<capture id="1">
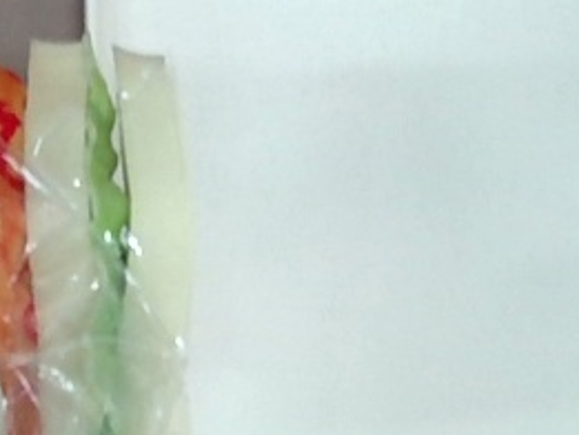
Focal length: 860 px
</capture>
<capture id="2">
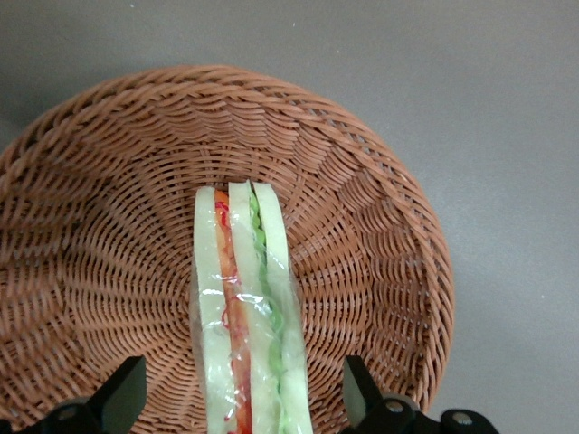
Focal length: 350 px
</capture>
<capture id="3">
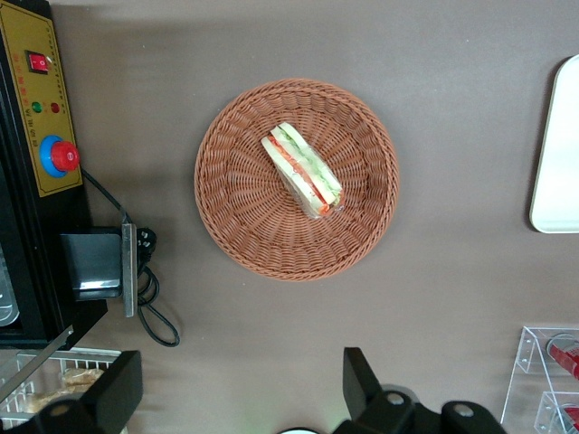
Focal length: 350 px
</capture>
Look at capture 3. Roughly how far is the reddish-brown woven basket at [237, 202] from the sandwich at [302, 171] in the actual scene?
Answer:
I get 14.5 cm.
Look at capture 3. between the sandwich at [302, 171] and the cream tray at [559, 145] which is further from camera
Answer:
Farther: the cream tray
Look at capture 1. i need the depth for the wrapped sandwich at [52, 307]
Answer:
Approximately 13.6 cm.
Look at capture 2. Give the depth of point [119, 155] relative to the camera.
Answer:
Roughly 21.8 cm from the viewpoint.
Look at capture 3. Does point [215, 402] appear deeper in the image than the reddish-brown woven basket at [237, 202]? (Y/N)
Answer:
Y
